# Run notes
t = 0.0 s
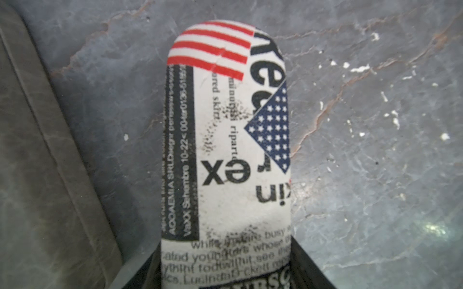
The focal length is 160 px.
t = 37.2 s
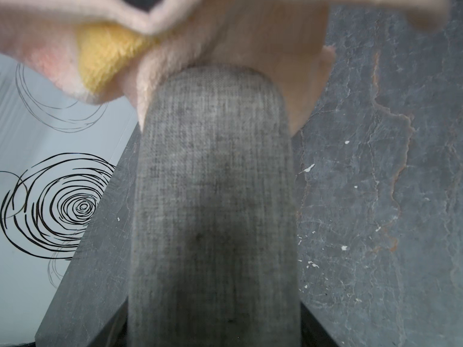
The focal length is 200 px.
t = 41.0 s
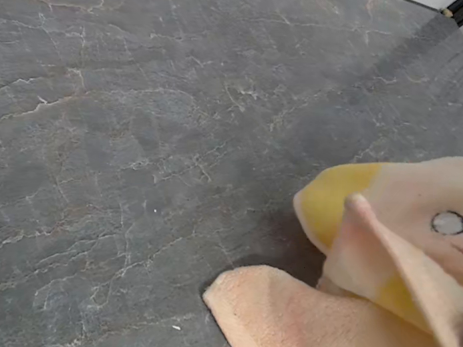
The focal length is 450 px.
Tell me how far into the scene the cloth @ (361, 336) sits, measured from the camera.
I'd estimate 30.2cm.
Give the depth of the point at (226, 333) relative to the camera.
Maybe 30.5cm.
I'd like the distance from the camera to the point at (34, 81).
The camera is 29.3cm from the point at (34, 81).
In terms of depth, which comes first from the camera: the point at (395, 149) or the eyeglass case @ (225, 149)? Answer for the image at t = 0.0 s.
Looks like the eyeglass case @ (225, 149).
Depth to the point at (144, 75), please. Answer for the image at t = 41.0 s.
Maybe 35.8cm.
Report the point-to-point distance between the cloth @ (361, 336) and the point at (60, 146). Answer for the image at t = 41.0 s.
~21.7cm
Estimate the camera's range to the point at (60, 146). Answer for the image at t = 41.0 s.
It's roughly 28.5cm from the lens.
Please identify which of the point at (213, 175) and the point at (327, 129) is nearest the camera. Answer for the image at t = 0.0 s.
The point at (213, 175) is closest.
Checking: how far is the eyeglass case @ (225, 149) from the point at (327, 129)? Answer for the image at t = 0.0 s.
Around 8.0cm.
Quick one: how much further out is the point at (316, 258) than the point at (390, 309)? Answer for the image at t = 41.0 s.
11.0cm, approximately.
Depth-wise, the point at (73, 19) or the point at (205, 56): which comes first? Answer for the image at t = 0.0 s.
That would be the point at (205, 56).
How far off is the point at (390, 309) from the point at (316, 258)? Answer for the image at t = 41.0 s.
That's roughly 11.2cm.
